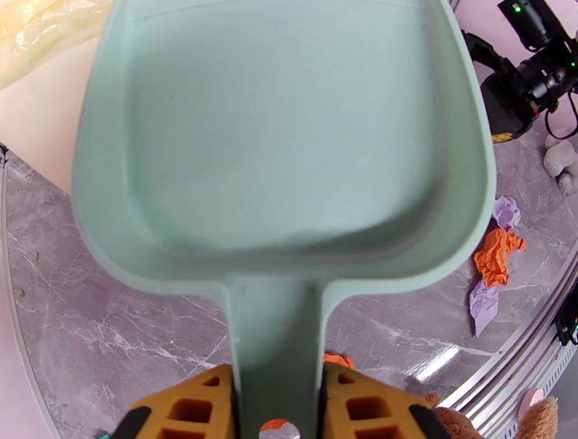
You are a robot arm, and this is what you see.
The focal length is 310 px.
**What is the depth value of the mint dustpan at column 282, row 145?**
10.6 cm

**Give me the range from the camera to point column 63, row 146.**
22.1 cm

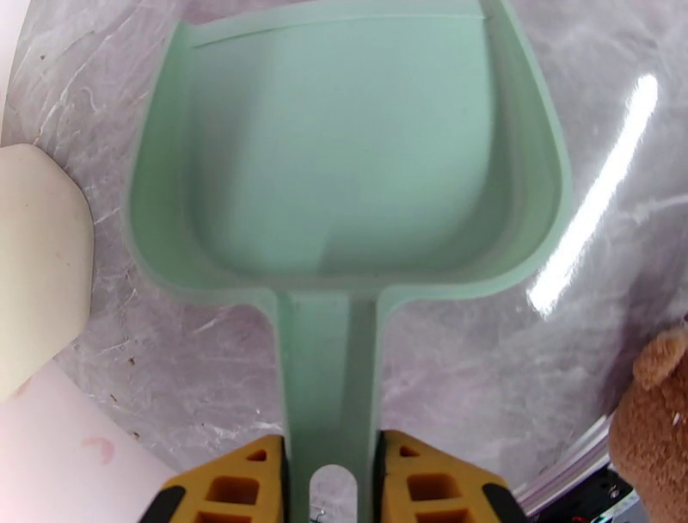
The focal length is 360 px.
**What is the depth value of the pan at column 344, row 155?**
11.8 cm

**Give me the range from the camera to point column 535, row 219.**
9.1 cm

